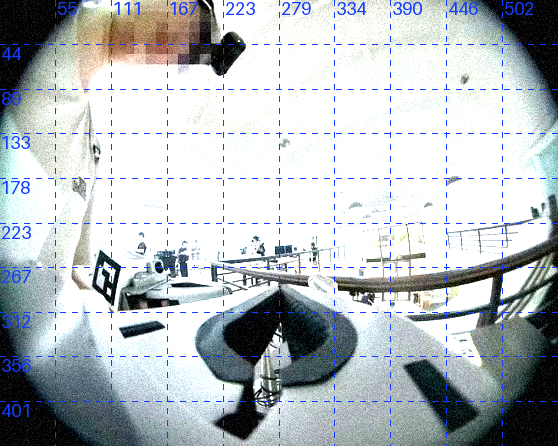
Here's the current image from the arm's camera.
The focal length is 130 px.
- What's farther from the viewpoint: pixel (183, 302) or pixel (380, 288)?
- Pixel (380, 288).
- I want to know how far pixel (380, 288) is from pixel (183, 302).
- About 2.7 feet.
